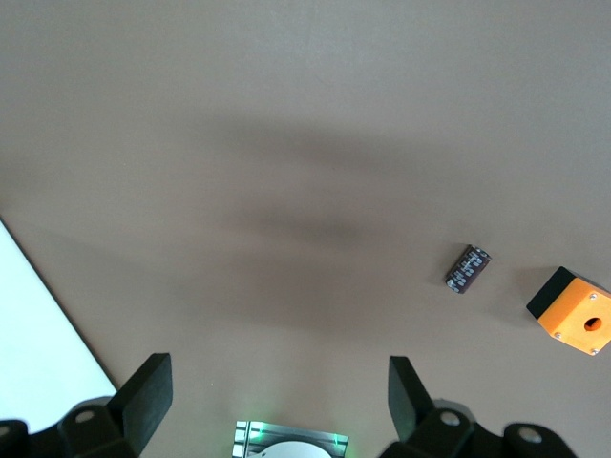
What is the longest dimension of the small dark cylinder located at column 469, row 267 in inches? 2.5 in
Tell me the distance from the camera to the orange box located at column 573, row 312. I need it in inches. 17.8 in
Where along the depth axis is the small dark cylinder located at column 469, row 267, counting from the camera in inches? 18.7 in
How much distance lies between the small dark cylinder located at column 469, row 267 and the orange box located at column 573, row 312, point to point in inches? 5.2 in
